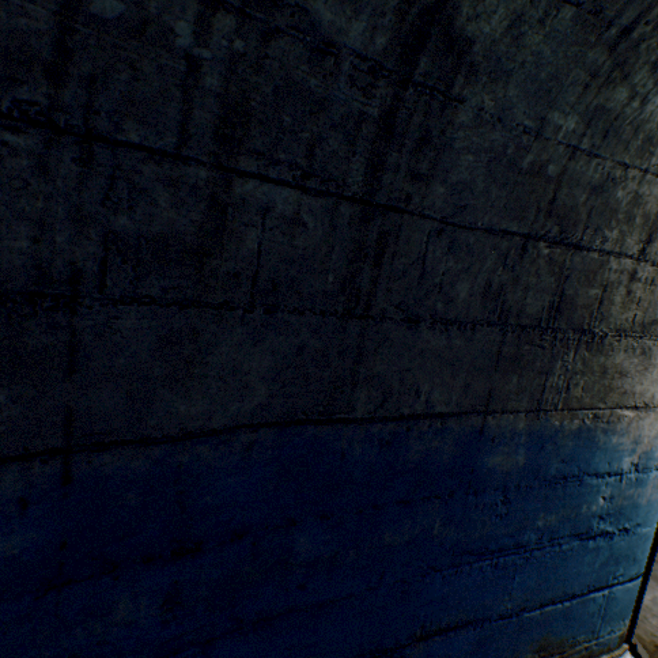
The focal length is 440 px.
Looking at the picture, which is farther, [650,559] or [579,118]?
[650,559]

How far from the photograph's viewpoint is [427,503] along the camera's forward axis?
5.36 feet

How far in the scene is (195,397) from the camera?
1.15 meters

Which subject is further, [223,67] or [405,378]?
[405,378]

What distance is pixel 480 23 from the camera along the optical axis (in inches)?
40.7

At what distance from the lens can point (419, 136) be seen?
1.19 m

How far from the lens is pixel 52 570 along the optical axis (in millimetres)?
1083

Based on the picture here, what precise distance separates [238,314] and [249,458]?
425mm

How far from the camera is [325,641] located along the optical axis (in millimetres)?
1588

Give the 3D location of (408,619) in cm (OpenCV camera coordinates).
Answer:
(32, 113, 174)

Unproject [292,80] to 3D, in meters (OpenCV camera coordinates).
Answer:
(-0.08, -0.58, 1.00)

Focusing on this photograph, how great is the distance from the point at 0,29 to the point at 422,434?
58.0 inches

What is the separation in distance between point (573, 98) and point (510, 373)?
96cm

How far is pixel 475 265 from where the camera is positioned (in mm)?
1446

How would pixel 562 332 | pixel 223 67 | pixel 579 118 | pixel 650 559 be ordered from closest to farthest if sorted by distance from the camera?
pixel 223 67 < pixel 579 118 < pixel 562 332 < pixel 650 559

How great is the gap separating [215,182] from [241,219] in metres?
0.10

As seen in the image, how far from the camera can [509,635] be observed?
79.2 inches

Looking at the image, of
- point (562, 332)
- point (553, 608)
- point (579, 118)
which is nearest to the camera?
point (579, 118)

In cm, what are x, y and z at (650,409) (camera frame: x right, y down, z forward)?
(156, 39, 202)

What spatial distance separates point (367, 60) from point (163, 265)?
2.29ft

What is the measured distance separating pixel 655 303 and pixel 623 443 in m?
0.68

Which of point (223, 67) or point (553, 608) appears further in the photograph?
point (553, 608)

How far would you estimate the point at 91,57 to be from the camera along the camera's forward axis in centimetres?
83
